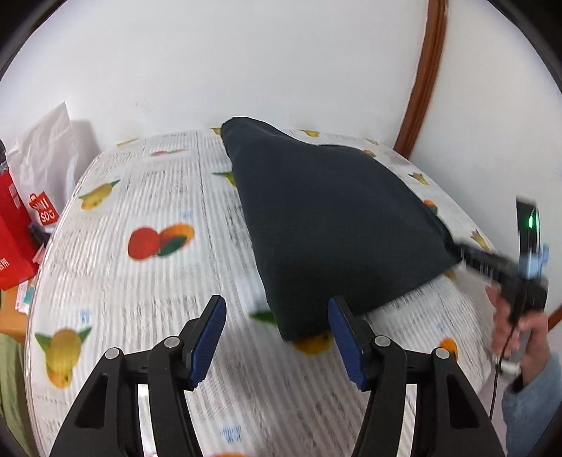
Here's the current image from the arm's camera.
pixel [138, 315] depth	15 cm
direct distance pixel [241, 337]–pixel [125, 334]	10 cm
viewer distance to pixel [109, 141]	37 cm
